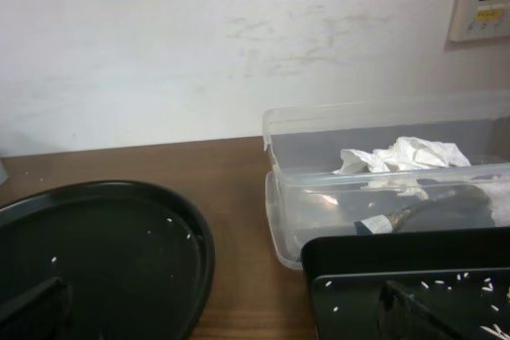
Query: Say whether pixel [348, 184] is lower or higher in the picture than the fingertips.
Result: higher
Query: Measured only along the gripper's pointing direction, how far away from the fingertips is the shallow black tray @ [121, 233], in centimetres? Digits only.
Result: 25.8
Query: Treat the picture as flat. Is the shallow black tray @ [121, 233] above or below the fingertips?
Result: above
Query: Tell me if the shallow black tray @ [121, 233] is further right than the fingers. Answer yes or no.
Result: no
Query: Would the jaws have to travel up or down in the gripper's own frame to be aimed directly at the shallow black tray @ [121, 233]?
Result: down
